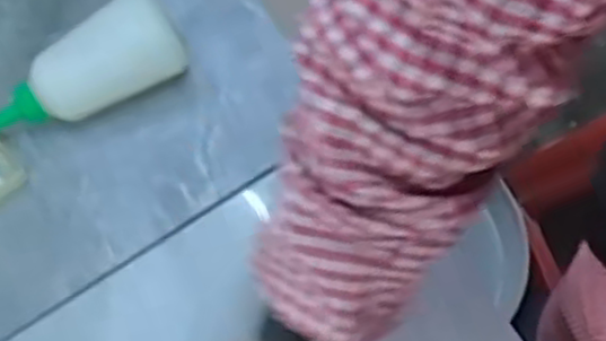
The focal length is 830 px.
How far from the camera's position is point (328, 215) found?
0.366 m

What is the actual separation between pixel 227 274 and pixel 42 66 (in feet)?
0.629

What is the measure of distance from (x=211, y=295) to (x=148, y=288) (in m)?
0.045

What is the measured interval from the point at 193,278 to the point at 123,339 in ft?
0.210

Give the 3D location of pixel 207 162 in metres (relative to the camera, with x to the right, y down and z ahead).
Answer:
(-0.068, -0.006, 0.585)

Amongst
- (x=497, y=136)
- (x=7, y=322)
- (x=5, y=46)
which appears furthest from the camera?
(x=5, y=46)

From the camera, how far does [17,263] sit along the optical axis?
1.819ft

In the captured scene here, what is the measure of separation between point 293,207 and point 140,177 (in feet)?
0.779

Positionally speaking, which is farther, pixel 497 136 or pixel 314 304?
pixel 314 304

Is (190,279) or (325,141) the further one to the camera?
(190,279)

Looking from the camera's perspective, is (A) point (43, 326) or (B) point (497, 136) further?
(A) point (43, 326)

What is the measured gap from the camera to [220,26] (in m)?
0.627

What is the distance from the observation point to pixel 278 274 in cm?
39.8

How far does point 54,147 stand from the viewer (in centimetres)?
58.1

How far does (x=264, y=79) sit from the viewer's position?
1.972 ft

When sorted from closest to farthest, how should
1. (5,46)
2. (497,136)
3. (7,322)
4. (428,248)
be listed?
(497,136), (428,248), (7,322), (5,46)

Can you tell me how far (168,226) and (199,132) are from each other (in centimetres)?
7.2

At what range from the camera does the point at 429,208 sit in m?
0.358

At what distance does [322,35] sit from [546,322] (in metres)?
0.418

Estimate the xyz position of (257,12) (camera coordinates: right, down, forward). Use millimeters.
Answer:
(-34, -118, 621)

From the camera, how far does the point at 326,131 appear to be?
34.9 cm

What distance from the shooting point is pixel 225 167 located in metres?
0.583

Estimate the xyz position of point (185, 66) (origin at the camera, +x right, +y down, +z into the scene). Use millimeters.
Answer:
(-83, -74, 585)
